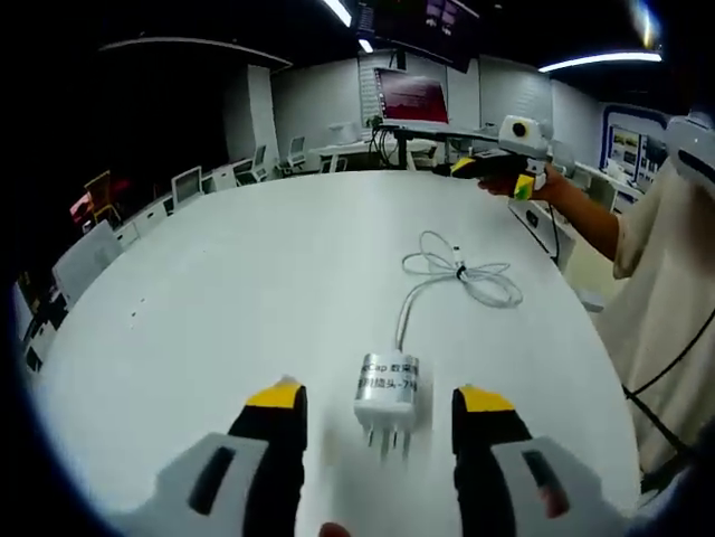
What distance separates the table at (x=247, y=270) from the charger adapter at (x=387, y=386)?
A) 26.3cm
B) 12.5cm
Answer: A) 26.3cm
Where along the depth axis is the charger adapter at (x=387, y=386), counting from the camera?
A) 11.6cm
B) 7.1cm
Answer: A) 11.6cm
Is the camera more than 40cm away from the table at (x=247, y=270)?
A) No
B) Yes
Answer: A) No
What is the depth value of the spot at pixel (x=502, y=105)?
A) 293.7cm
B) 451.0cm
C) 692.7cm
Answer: A) 293.7cm
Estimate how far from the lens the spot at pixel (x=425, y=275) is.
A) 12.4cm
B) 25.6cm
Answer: B) 25.6cm
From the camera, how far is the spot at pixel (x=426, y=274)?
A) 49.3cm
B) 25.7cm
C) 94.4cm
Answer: B) 25.7cm
